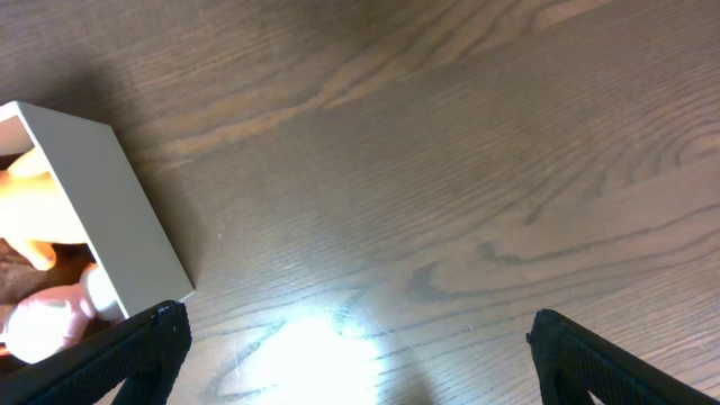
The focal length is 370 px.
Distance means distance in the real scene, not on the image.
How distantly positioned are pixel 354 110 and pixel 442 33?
117mm

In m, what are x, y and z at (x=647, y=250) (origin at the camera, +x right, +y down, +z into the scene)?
(0.296, 0.050, 0.367)

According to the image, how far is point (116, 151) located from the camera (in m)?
0.347

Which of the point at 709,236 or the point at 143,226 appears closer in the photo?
the point at 143,226

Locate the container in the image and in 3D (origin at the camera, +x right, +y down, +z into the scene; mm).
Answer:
[107,214], at (-200, 11, 291)

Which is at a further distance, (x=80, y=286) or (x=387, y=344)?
(x=387, y=344)

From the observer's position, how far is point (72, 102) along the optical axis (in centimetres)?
35.6

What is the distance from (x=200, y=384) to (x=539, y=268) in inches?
14.14

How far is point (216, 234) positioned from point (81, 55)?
0.220 meters

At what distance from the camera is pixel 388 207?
36.3 centimetres

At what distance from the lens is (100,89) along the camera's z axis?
1.170 ft

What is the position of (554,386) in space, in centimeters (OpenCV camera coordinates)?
(4.7, 4.4, 8.6)

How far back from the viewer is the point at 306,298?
36.3 centimetres

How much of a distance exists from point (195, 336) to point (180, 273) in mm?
67

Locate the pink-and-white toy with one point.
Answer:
(45, 321)

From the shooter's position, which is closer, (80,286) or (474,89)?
(80,286)

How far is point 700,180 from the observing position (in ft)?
1.203

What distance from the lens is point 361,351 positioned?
0.364m

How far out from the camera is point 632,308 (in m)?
0.368
